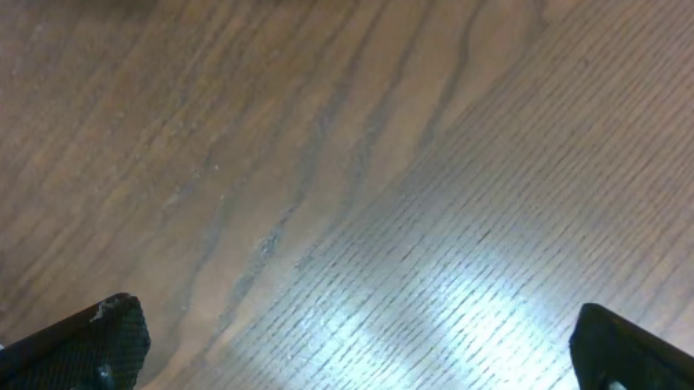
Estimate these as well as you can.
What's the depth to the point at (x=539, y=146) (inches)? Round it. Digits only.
8
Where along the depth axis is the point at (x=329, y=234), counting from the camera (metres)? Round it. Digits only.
0.21
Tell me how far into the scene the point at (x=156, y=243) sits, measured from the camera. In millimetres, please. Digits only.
205
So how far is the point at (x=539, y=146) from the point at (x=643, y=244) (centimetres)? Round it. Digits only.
8
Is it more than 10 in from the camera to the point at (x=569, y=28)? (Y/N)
N
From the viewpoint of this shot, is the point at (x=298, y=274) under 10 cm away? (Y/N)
N
